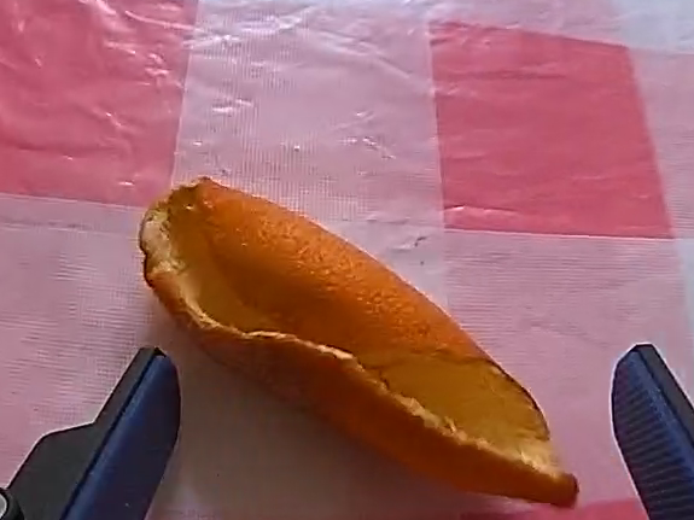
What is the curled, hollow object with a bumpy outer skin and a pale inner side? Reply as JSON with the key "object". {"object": "orange peel"}
Work out how far the orange peel located at (x=347, y=336) is from the camera's viewpoint. Looks like 111 mm.
the orange peel located at (x=347, y=336) how wide 26 mm wide.
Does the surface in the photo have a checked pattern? Yes, it does.
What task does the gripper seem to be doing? Picking up a piece of fruit waste
